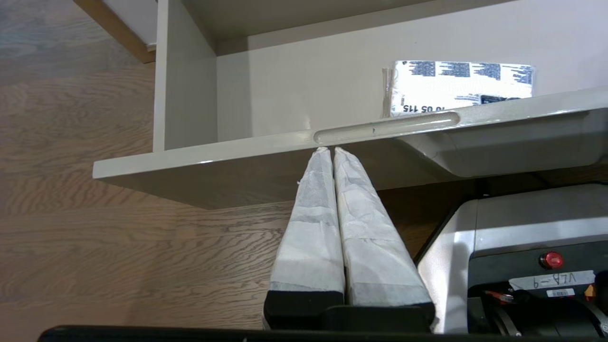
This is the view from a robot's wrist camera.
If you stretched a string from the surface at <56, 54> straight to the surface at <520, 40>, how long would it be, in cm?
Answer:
150.4 cm
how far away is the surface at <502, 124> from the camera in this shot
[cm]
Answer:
26.6 cm
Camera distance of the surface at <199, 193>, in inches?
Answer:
16.9 in
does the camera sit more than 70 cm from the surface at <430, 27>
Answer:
no
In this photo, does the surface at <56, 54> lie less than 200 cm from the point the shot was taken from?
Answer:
yes
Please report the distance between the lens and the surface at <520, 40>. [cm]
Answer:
46.8 cm
